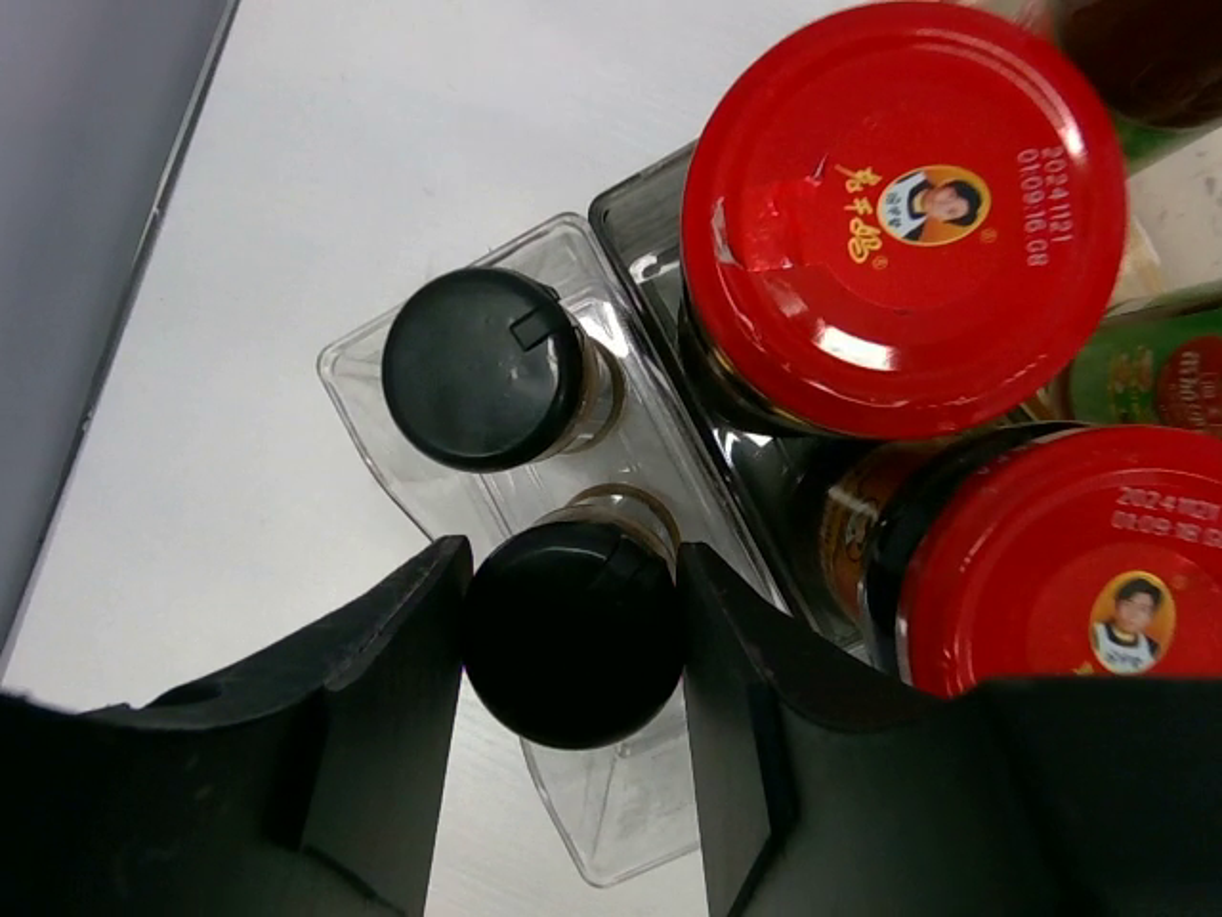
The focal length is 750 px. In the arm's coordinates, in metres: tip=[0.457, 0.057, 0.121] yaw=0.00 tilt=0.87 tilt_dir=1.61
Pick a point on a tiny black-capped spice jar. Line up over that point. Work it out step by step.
Tiny black-capped spice jar: at (493, 381)
Spot straight below the gripper: (574, 555)
Offset right in the image: about -0.016 m
Offset up in the image: about 0.035 m
Image right, in the arm's axes = (cos(yaw), sin(yaw)) = (cos(0.00), sin(0.00)) = (1.000, 0.000)
Image up, in the arm's axes = (-sin(yaw), cos(yaw)) = (0.000, 1.000)
Move = offset right * image right + offset up * image up = -0.016 * (1.000, 0.000) + 0.035 * (0.000, 1.000) = (-0.016, 0.035) m
Goal = tip + move = (0.457, 0.057) + (-0.016, 0.035) = (0.441, 0.092) m
Length of the move = sqrt((-0.016)^2 + 0.035^2) = 0.038 m
Lined up before moving (within 0.02 m)? 0.038 >= 0.02, so no
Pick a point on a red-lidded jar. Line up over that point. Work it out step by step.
Red-lidded jar: at (1072, 562)
Spot straight below the gripper: (574, 555)
Offset right in the image: about 0.078 m
Offset up in the image: about 0.004 m
Image right, in the arm's axes = (cos(yaw), sin(yaw)) = (cos(0.00), sin(0.00)) = (1.000, 0.000)
Image up, in the arm's axes = (-sin(yaw), cos(yaw)) = (0.000, 1.000)
Move = offset right * image right + offset up * image up = 0.078 * (1.000, 0.000) + 0.004 * (0.000, 1.000) = (0.078, 0.004) m
Goal = tip + move = (0.457, 0.057) + (0.078, 0.004) = (0.535, 0.061) m
Length of the move = sqrt(0.078^2 + 0.004^2) = 0.078 m
Lined up before moving (within 0.02 m)? 0.078 >= 0.02, so no
